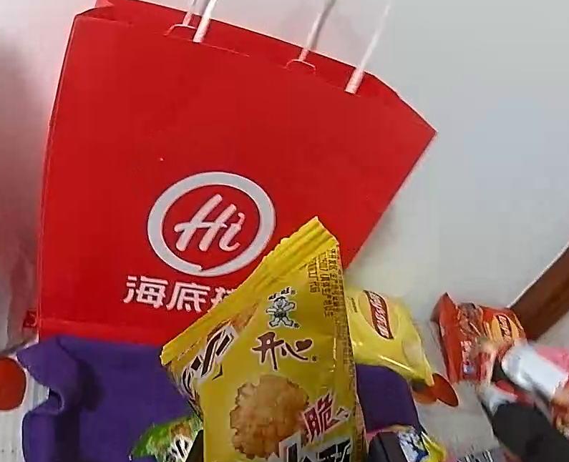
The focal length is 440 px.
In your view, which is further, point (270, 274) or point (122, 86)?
point (122, 86)

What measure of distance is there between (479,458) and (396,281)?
0.794ft

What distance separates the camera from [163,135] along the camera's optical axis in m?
0.241

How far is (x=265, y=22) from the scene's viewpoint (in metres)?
0.305

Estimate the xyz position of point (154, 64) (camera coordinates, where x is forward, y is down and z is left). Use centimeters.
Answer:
(21.2, -9.0, 6.6)

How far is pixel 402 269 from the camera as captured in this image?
53.6cm

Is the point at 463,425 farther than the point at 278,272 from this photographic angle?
Yes

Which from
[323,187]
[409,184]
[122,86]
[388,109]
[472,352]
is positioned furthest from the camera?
[472,352]

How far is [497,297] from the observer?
0.644 metres

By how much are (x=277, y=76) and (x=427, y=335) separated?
0.465 meters

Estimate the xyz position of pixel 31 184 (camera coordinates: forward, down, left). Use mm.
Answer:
(327, -50, 210)

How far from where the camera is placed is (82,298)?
297 millimetres

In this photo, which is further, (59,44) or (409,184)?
(409,184)

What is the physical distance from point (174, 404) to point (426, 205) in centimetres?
33.2

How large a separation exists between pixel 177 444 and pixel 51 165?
0.192 metres

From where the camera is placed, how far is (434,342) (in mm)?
577

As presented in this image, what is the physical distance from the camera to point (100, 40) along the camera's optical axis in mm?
194

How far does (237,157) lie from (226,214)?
0.042 metres

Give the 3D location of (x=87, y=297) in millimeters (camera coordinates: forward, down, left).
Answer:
(297, 43, 144)

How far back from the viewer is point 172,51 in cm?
21.1

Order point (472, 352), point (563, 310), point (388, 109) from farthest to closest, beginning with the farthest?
point (563, 310), point (472, 352), point (388, 109)

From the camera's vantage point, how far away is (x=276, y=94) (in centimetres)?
24.3

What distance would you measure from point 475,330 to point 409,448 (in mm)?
308
